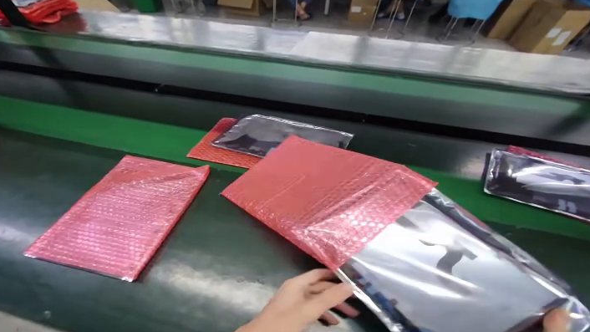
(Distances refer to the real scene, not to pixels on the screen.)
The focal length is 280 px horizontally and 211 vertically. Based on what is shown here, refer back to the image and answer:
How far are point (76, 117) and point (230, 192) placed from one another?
0.537m

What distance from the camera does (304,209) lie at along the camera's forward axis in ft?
1.183

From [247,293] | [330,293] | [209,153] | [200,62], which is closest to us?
[330,293]

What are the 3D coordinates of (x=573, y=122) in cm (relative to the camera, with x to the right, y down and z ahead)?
(75.6, -14.9, 84.6)

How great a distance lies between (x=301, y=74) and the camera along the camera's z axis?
0.925 metres

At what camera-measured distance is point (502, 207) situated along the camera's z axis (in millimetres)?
511

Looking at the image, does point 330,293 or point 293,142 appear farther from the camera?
point 293,142

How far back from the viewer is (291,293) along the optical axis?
28.2cm

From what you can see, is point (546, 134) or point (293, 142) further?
point (546, 134)

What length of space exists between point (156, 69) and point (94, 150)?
20.75 inches

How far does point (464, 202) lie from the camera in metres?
0.518

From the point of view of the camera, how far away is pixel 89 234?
1.301ft

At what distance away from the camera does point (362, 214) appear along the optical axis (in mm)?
334

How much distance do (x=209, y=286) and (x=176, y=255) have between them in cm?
8.2

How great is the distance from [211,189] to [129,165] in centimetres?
17.3

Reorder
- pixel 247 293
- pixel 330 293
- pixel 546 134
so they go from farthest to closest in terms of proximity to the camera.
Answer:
1. pixel 546 134
2. pixel 247 293
3. pixel 330 293

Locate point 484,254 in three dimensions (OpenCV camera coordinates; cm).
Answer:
(20.9, 12.9, 30.1)

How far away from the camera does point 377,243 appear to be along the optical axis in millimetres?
314

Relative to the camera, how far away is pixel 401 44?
3148 mm

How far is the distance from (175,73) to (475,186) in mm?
924

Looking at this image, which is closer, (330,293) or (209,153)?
(330,293)

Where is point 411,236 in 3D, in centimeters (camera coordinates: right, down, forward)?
(13.5, 10.8, 31.8)

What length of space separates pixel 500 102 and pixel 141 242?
1.007m
